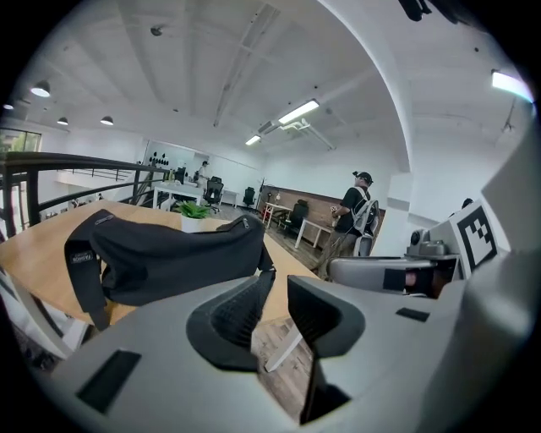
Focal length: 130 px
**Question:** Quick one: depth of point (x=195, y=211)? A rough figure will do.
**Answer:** Roughly 0.5 meters from the viewpoint.

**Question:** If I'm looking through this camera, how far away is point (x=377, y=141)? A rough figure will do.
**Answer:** That's 2.1 meters.

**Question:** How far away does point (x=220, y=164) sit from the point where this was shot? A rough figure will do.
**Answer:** 5.2 meters from the camera.

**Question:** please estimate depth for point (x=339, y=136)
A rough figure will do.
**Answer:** Around 2.9 meters.

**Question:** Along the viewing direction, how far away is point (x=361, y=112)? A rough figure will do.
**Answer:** Estimated at 1.8 meters.

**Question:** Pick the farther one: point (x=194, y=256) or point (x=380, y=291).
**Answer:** My answer is point (x=194, y=256).

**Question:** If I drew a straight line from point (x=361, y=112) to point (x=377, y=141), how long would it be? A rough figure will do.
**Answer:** Looks like 0.7 meters.

